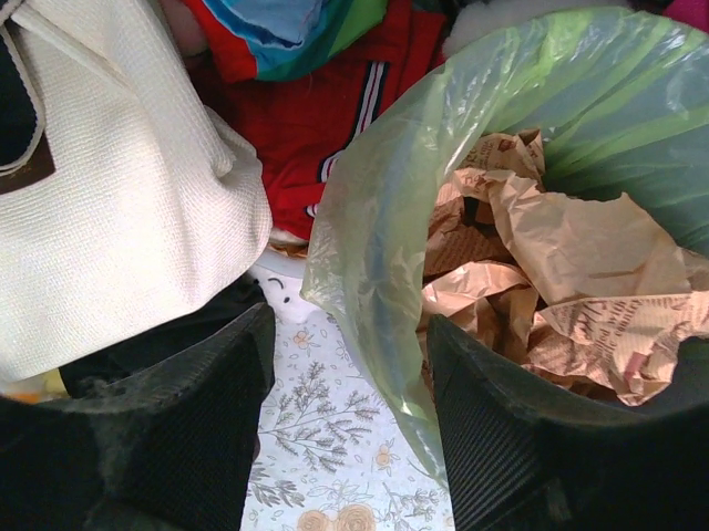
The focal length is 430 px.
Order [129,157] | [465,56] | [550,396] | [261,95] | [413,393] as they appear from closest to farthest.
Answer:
[550,396], [413,393], [465,56], [129,157], [261,95]

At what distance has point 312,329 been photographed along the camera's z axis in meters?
0.433

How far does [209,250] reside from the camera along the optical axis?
0.834 feet

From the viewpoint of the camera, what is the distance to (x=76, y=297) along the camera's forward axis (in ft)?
0.952

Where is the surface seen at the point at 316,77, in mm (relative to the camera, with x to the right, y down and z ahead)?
(-29, -151, 331)

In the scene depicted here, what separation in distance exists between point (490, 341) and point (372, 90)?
22.1 centimetres

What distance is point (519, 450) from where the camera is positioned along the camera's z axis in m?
0.067

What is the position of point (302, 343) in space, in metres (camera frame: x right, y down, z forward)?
(-0.051, 0.070, 0.429)

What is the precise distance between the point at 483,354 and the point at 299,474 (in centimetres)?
36.2

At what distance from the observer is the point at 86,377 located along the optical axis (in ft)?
1.101

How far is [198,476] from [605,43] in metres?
0.250

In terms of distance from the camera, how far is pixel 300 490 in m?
0.409

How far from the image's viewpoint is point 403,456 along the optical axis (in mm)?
434

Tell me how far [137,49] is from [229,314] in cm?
20.8

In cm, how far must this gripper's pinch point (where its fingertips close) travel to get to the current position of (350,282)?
4.3

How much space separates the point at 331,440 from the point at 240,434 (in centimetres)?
33.6

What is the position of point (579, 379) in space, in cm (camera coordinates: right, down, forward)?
(12.8, 6.1, 24.2)

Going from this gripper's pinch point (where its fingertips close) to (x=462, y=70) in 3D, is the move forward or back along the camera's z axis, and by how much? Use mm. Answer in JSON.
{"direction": "forward", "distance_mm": 35}

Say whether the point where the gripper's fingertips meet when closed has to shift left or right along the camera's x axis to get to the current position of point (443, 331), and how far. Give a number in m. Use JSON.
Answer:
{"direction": "right", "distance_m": 0.027}

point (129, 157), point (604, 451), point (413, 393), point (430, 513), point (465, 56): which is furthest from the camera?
point (430, 513)

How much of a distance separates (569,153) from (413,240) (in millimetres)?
192

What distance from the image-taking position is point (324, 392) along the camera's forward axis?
426 millimetres

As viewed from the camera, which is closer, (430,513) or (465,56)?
(465,56)

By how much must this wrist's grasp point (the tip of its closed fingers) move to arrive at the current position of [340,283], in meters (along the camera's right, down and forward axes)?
(-0.005, -0.010, 0.067)

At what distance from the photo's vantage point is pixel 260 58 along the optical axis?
268 mm

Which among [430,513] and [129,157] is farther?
[430,513]

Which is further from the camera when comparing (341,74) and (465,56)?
(341,74)
